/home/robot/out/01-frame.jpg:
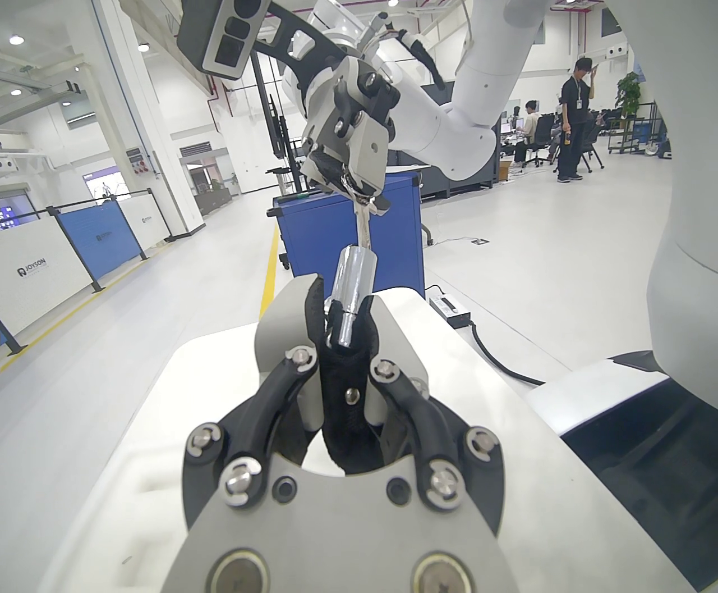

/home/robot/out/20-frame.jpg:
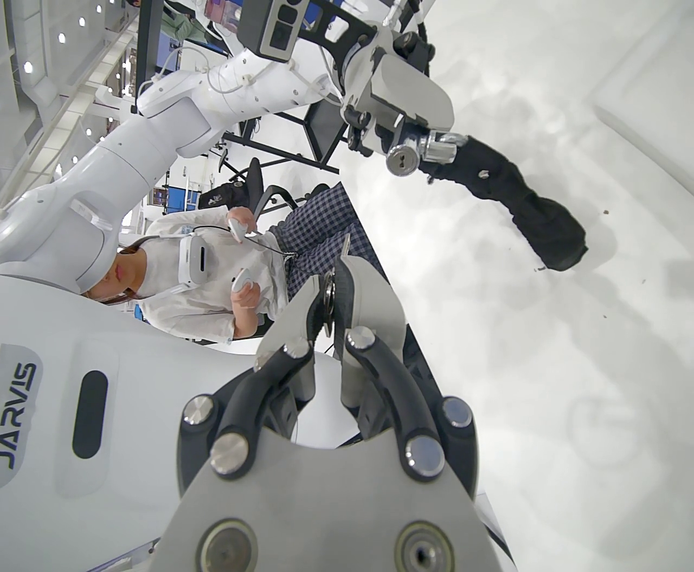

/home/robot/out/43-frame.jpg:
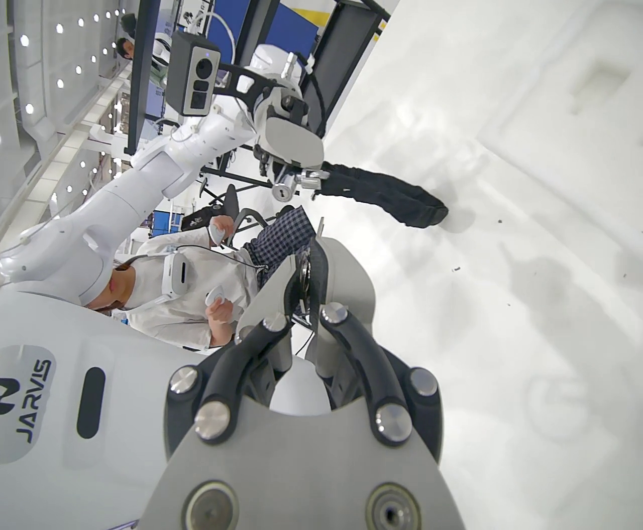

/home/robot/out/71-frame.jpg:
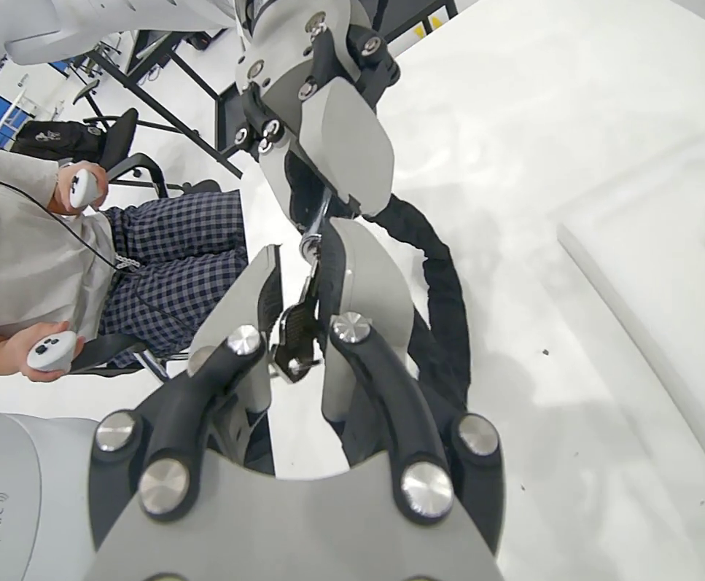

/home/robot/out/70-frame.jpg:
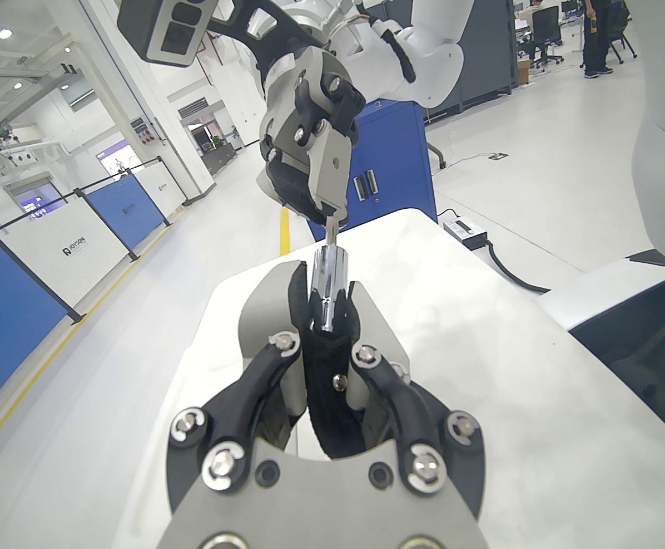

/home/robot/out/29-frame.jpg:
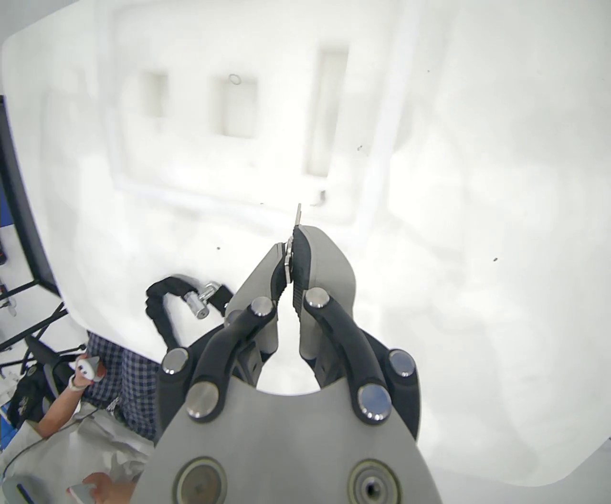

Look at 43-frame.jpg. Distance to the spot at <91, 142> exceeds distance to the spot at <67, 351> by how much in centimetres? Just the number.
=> 432
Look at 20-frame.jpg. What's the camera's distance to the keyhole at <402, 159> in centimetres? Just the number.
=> 15
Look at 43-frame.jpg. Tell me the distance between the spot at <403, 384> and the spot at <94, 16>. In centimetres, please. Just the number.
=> 720
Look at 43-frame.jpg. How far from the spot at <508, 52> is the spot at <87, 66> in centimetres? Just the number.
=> 708
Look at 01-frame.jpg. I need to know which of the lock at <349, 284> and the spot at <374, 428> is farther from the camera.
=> lock at <349, 284>
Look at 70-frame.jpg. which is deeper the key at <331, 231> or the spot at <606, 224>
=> spot at <606, 224>
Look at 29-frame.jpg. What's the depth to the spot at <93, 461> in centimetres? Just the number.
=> 57
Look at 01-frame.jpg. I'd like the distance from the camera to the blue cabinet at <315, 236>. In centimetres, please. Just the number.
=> 114
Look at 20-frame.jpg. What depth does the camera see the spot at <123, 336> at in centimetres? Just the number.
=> 25
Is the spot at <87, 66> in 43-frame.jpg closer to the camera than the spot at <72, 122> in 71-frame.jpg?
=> no
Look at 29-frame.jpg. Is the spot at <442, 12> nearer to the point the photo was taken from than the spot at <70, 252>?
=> yes
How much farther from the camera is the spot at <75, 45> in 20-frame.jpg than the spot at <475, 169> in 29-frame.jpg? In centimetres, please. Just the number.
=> 357
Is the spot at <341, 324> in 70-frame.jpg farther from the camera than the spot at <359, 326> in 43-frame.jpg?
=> yes
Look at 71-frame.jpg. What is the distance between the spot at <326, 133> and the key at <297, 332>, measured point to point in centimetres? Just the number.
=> 7
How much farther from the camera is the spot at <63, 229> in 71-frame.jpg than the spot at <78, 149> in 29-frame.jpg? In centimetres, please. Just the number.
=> 32
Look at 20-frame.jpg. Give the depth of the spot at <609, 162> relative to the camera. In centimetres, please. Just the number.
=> 24
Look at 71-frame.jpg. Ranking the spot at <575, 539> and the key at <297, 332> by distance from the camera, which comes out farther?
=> spot at <575, 539>
